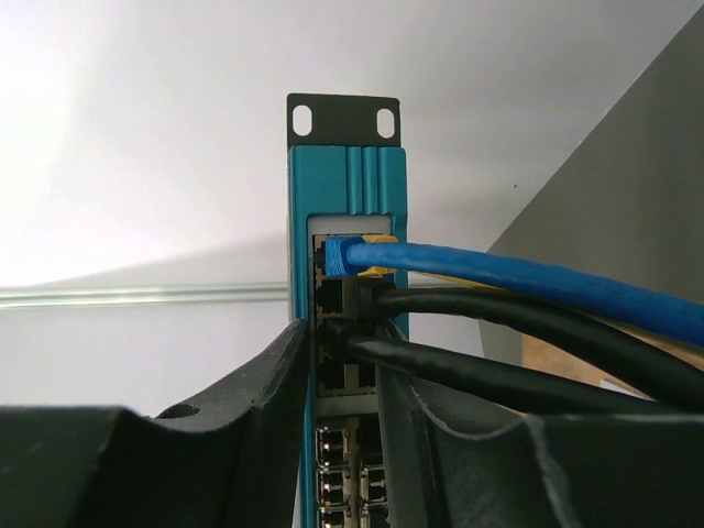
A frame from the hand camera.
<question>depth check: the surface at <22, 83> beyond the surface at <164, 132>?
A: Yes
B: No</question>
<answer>B: No</answer>
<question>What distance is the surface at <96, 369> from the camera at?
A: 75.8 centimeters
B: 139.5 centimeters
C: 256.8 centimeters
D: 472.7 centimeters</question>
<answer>A: 75.8 centimeters</answer>
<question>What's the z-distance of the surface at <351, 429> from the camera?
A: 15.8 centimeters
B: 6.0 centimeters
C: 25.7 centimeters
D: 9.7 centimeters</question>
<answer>A: 15.8 centimeters</answer>
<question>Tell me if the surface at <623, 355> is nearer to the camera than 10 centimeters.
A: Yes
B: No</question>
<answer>A: Yes</answer>
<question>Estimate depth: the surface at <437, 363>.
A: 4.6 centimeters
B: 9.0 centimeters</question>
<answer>B: 9.0 centimeters</answer>
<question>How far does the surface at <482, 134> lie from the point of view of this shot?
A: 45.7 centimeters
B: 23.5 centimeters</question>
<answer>A: 45.7 centimeters</answer>
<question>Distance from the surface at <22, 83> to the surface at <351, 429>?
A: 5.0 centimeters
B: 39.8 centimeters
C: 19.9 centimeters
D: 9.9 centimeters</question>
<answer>B: 39.8 centimeters</answer>
